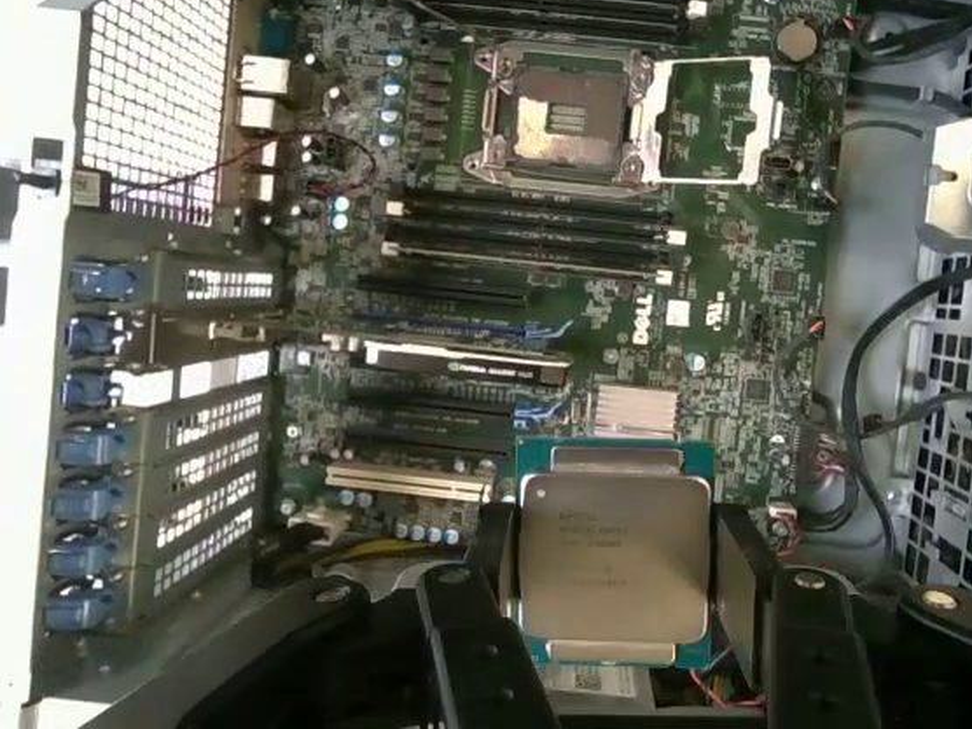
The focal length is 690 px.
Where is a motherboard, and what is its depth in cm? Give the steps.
Location: (556, 222)
Edges: (276, 223), (823, 271)
Span in pixels = sqrt((823 - 276)^2 + (271 - 223)^2) = 549 px
True span: about 29.0 cm
Distance = focal length * true span / span in pixels = 690 * 29.0 / 549 = 36.4 cm
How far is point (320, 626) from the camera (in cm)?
9.4
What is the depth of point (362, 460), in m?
0.365
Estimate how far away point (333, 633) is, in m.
0.095
